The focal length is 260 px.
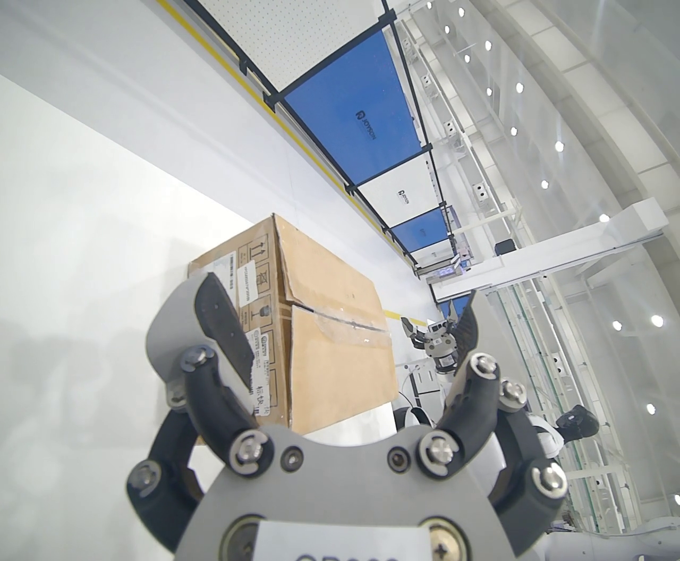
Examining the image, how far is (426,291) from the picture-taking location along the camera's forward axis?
6.375 m

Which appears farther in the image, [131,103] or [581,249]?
[581,249]

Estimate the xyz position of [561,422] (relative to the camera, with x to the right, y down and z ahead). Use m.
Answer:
(1.473, 0.964, 1.624)

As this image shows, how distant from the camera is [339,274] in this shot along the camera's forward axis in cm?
40.7

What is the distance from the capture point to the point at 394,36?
1820 millimetres

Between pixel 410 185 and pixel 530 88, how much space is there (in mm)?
4460

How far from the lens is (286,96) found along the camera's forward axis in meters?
2.109

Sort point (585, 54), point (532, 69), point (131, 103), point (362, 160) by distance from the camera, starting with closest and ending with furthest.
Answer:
point (131, 103) < point (362, 160) < point (585, 54) < point (532, 69)

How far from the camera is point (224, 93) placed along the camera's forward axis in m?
1.589

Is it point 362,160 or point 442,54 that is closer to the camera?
point 362,160

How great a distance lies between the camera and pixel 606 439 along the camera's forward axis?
525.2 centimetres

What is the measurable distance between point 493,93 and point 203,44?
725.0cm

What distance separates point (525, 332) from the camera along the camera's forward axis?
666.3 cm

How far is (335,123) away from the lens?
241.3 cm

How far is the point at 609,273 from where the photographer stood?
5348 millimetres

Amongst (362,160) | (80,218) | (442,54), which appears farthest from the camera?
(442,54)

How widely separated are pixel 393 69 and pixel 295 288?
2.530 m

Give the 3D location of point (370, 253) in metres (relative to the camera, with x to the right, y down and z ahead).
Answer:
(0.341, -0.365, 3.359)

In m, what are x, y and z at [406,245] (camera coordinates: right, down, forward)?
(1.192, -0.702, 4.939)

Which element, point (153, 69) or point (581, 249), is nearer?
point (153, 69)

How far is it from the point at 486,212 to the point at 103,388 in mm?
7855

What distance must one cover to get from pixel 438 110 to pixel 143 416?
755.1 cm

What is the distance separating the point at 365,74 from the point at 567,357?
7.472 metres
